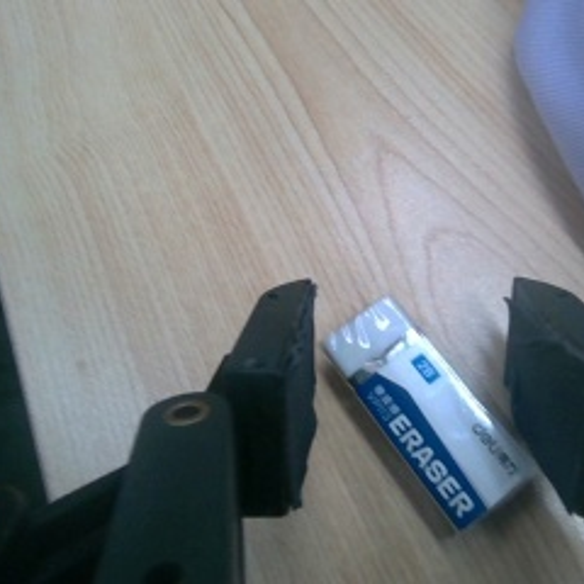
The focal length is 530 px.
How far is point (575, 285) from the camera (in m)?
0.12
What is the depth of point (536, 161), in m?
0.13
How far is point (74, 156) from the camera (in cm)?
14.3
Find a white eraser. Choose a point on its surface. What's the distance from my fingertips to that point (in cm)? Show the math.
Where the fingertips would meet: pixel (408, 322), depth ~ 11.2 cm
White eraser: pixel (424, 422), depth ~ 9.7 cm
Ahead = object depth - fingertip depth = 9.7 - 11.2 = -1.5 cm
Right of the fingertips ~ 0.2 cm
Down from the fingertips ~ 1.7 cm
Straight-line distance = sqrt(ahead**2 + right**2 + down**2) = sqrt((-1.5)**2 + 0.2**2 + 1.7**2) = 2.3 cm
